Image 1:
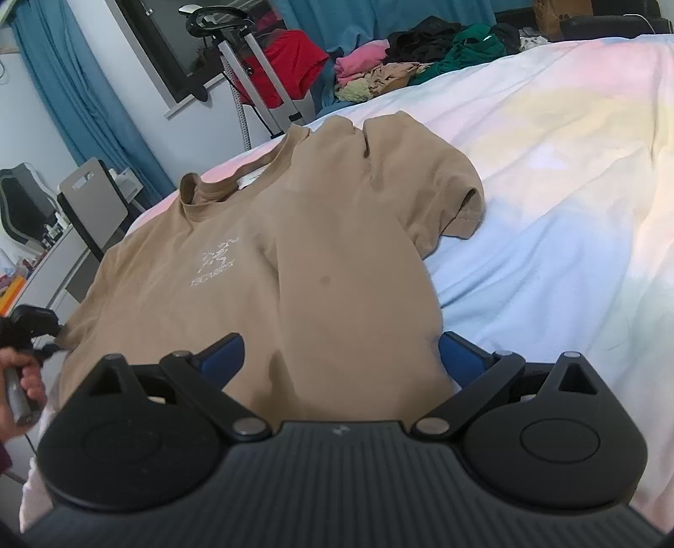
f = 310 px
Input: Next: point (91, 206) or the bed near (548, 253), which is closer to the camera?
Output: bed near (548, 253)
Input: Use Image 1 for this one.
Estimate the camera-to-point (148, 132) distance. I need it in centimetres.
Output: 157.5
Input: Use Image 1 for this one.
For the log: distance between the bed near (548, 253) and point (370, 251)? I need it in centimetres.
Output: 11.2
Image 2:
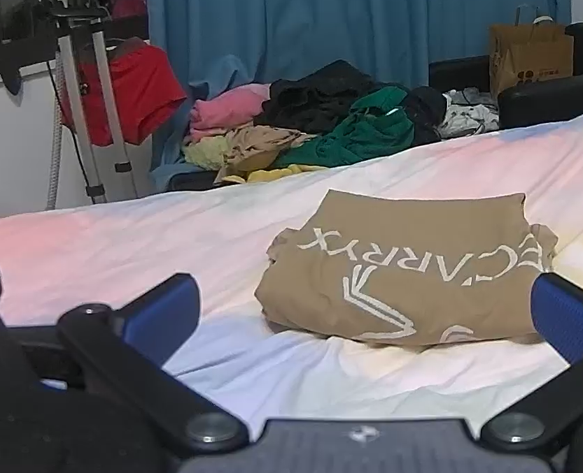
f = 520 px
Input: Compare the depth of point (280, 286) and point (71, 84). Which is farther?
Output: point (71, 84)
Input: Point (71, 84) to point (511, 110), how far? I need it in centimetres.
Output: 110.9
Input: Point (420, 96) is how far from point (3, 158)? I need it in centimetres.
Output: 159.1
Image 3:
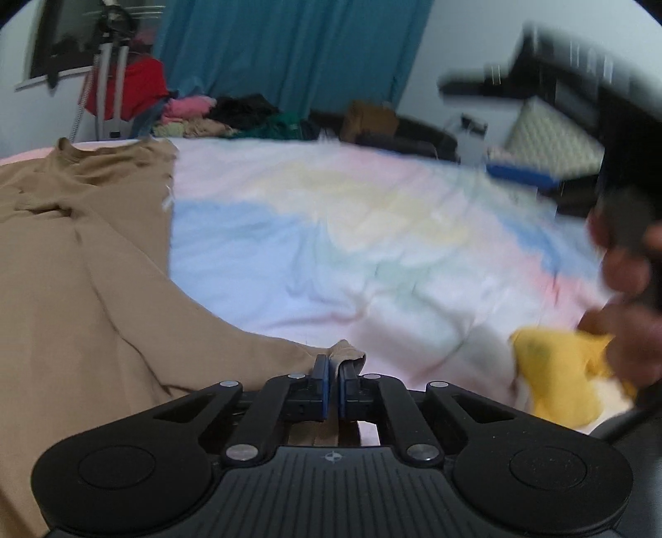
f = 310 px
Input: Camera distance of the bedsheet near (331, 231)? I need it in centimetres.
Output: 33.0
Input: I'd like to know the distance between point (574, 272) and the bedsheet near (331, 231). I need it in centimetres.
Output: 60.5
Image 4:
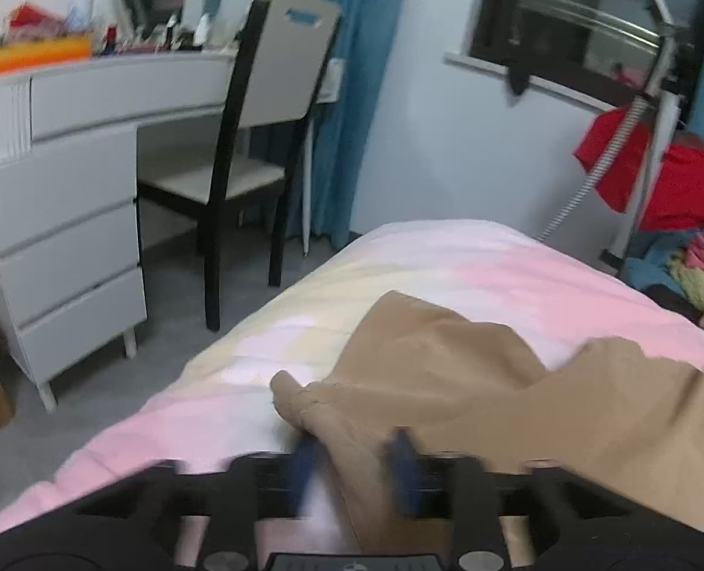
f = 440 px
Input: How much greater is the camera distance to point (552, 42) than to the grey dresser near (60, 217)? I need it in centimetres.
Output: 61.5
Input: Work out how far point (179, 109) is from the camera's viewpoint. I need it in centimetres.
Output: 86.4
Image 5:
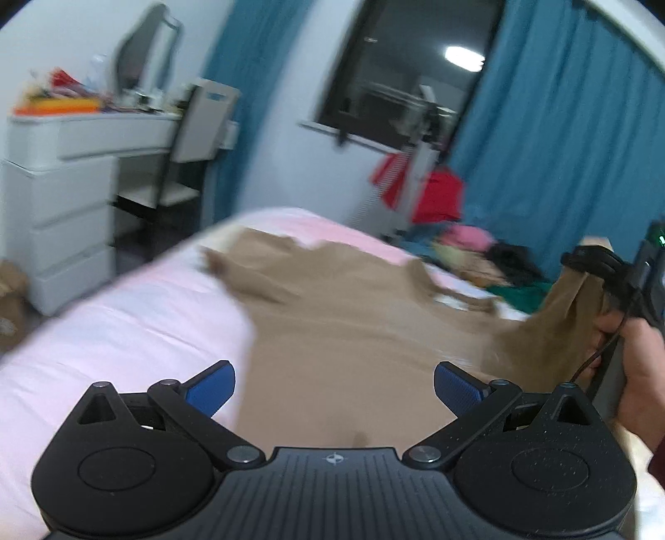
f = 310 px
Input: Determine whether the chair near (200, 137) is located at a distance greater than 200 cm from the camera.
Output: nope
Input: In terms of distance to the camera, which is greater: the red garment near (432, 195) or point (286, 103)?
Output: point (286, 103)
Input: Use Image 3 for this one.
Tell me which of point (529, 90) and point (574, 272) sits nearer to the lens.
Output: point (529, 90)
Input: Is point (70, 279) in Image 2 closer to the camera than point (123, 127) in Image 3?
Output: yep
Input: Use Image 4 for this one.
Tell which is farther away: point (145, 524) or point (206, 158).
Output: point (206, 158)
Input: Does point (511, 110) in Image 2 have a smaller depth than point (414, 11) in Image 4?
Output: yep
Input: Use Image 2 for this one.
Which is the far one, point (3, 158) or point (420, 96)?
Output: point (3, 158)
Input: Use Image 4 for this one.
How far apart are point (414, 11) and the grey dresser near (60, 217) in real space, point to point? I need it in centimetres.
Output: 146.5
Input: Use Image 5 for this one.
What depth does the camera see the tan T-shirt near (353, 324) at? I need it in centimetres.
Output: 34.8
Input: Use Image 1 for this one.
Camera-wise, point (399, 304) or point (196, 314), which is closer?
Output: point (399, 304)
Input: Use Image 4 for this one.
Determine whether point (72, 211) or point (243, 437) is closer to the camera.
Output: point (243, 437)
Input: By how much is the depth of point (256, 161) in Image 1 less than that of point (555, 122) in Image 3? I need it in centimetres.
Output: 50.1
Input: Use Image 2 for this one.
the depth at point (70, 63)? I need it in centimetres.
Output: 116.6
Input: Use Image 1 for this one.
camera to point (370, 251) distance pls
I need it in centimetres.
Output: 19.3
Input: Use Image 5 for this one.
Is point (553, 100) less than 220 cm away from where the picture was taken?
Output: yep
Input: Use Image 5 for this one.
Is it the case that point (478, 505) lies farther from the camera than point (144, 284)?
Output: nope
